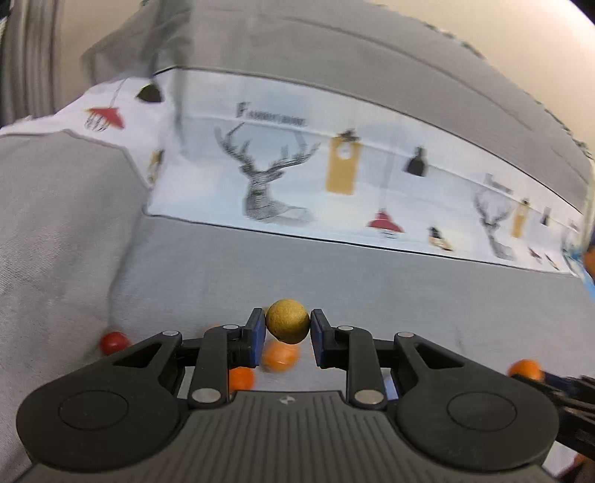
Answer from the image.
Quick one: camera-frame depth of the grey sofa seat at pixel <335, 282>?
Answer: 0.404 meters
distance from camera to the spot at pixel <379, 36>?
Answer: 0.410 meters
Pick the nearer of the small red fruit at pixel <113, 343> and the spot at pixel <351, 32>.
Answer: The small red fruit at pixel <113, 343>
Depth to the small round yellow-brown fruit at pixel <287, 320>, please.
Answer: 0.138 meters
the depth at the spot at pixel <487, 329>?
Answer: 0.393 meters
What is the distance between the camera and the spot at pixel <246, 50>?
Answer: 0.403 meters
